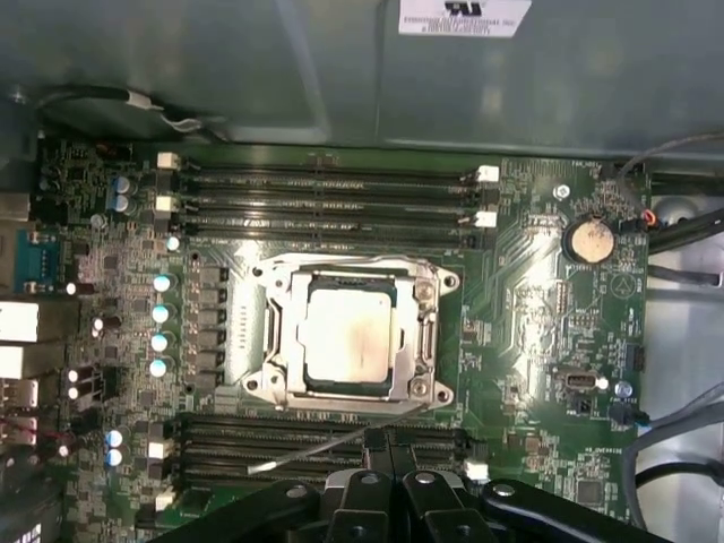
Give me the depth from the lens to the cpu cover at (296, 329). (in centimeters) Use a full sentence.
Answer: The distance from the camera to the cpu cover at (296, 329) is 21.5 centimeters.
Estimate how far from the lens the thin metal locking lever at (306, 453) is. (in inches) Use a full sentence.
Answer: Measured from the camera, the thin metal locking lever at (306, 453) is 8.6 inches away.
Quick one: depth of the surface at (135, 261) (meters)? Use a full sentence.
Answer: The estimated depth of the surface at (135, 261) from the camera is 0.223 meters.
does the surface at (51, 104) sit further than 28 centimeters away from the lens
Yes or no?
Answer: No.
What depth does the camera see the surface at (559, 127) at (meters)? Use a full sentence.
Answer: The depth of the surface at (559, 127) is 0.182 meters.
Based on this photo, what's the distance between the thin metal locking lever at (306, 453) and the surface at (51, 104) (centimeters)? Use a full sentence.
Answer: The distance separating the thin metal locking lever at (306, 453) and the surface at (51, 104) is roughly 18.3 centimeters.
